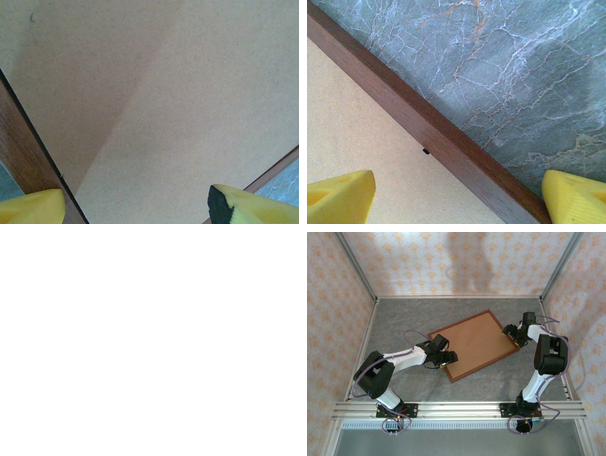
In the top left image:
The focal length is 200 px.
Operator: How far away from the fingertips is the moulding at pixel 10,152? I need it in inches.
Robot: 2.3 in
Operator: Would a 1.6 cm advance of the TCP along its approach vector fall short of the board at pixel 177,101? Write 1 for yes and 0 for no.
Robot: 1
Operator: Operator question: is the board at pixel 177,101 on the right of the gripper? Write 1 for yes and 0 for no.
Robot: 1
